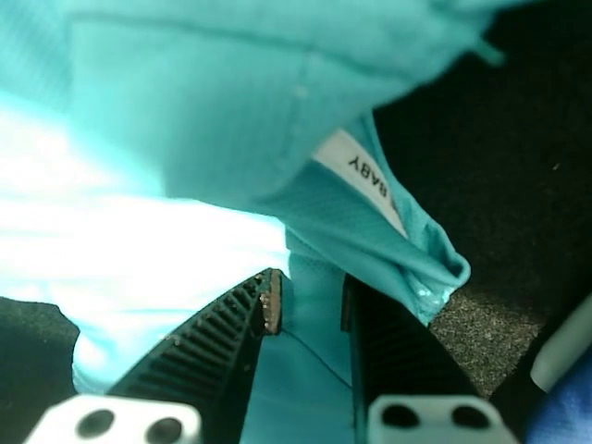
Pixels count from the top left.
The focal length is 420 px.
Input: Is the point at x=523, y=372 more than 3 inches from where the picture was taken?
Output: yes
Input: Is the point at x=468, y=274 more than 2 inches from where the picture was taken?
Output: yes
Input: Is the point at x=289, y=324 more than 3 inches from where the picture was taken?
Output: yes
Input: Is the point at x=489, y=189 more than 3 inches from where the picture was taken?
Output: yes
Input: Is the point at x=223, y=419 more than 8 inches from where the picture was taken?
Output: no
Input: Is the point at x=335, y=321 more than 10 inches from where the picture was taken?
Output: no
